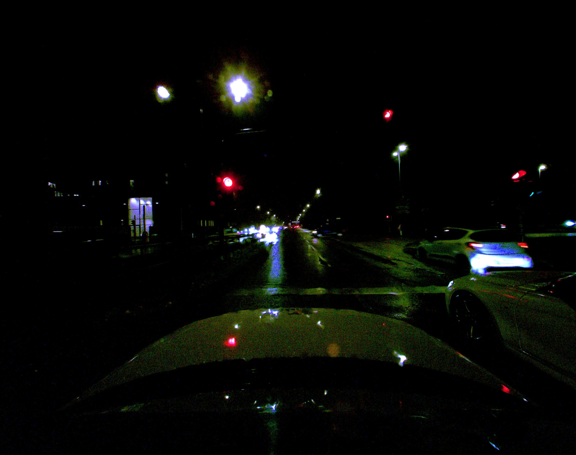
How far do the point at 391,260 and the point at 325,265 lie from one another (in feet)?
10.6

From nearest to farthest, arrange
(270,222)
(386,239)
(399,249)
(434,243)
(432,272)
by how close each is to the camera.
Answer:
(432,272), (434,243), (399,249), (386,239), (270,222)

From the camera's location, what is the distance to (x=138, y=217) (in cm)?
2813

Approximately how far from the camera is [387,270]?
293 inches

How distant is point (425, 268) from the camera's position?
24.9 ft

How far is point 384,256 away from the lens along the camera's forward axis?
406 inches

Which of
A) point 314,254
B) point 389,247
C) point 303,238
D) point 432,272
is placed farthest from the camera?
point 303,238

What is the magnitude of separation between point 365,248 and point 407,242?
230 inches

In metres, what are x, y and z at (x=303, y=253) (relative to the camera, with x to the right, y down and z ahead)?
(0.65, 1.52, 12.36)

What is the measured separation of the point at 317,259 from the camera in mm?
9967

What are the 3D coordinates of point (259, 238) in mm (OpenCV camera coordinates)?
(-2295, 880, 15248)

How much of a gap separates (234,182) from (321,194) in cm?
4883

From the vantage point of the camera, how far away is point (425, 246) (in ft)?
29.2

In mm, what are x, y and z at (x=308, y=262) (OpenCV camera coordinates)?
(733, 1541, 9394)

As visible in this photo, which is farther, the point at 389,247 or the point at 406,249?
the point at 389,247

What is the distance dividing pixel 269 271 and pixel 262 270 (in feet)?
1.16

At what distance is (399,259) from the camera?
9.46 meters

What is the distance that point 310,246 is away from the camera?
1566 cm

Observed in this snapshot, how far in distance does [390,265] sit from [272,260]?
200 inches

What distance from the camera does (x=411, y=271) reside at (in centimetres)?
718

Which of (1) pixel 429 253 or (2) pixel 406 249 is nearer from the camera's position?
(1) pixel 429 253

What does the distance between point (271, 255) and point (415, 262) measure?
677cm

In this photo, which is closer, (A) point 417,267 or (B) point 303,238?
(A) point 417,267
